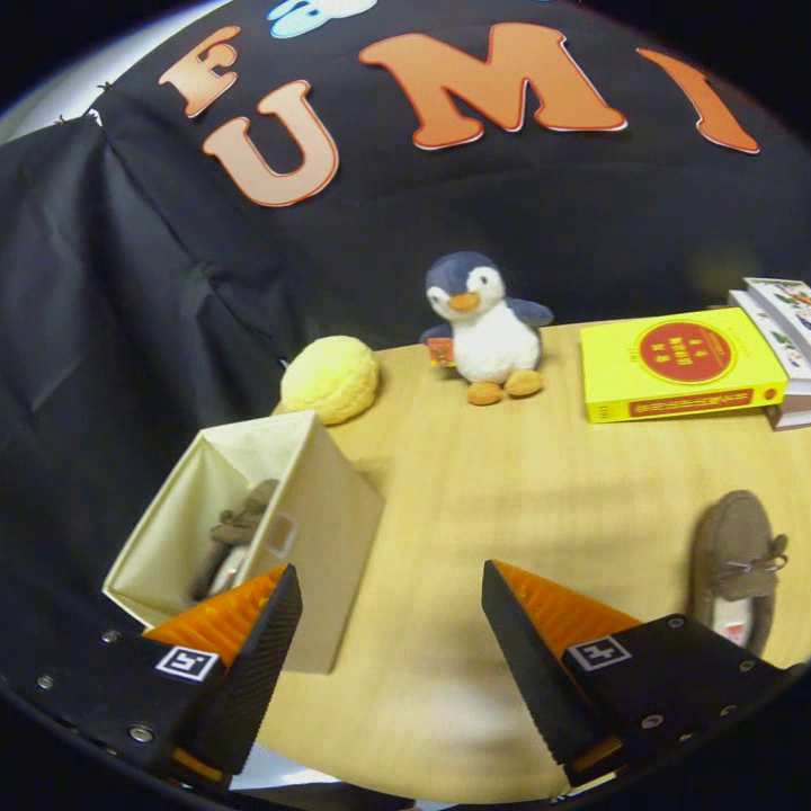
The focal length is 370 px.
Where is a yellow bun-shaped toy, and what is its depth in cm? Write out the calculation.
Pixel: (329, 379)
Endpoints: (289, 363), (376, 393)
Size in the image = √((376 − 289)² + (393 − 363)²) = 92 px
Real size ≈ 14.6 cm
Distance from the camera = focal length × real size / size in the image = 370 × 14.6 / 92 = 58.7 cm
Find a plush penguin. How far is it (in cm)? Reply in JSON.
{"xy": [495, 322], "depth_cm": 44.9}
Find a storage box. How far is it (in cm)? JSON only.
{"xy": [324, 510], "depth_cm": 32.3}
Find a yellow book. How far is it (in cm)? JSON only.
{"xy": [689, 362], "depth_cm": 33.4}
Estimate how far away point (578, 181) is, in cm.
40.2
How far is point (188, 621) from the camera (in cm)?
8.9
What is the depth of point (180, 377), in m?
0.883
